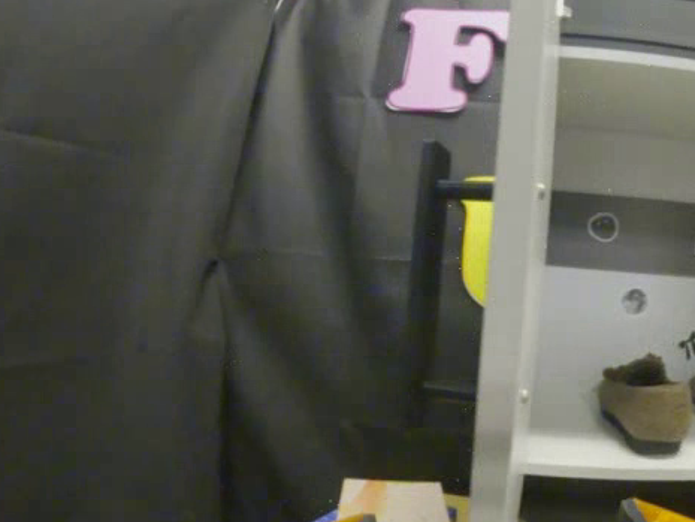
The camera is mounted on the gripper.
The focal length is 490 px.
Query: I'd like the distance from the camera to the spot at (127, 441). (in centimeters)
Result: Around 86.0 cm
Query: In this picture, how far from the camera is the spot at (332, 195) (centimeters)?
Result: Around 110.8 cm
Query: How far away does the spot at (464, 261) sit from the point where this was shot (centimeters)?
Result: Around 99.5 cm
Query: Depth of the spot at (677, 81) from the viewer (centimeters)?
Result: Around 38.7 cm
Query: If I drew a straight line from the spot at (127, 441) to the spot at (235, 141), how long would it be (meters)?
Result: Around 0.830 m
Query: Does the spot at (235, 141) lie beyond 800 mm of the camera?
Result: Yes
